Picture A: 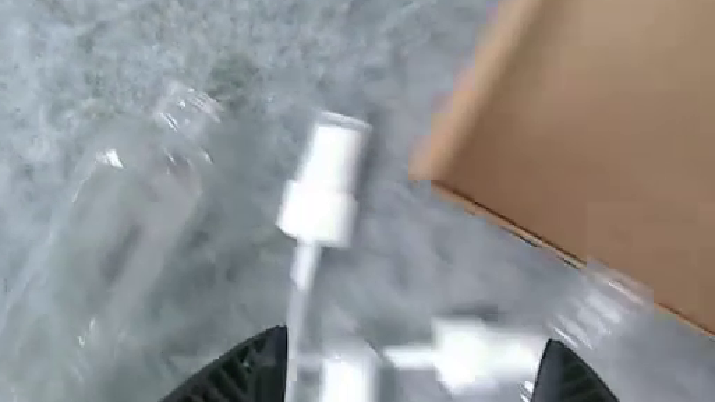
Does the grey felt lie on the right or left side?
left

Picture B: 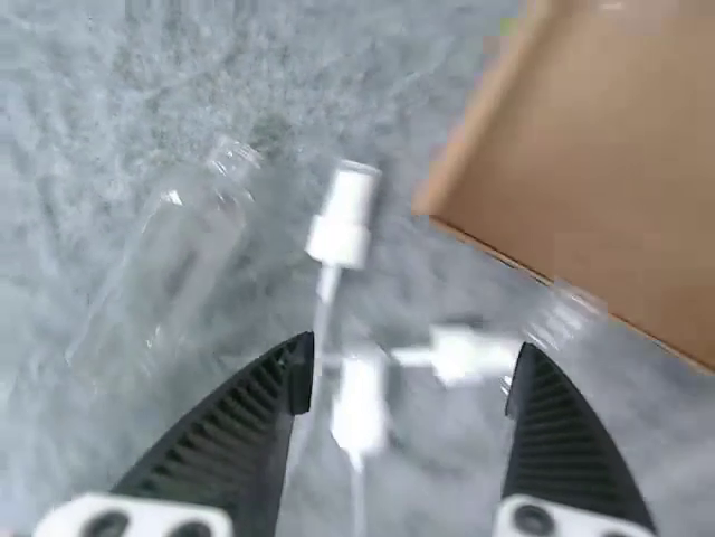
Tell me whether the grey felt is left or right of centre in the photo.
left

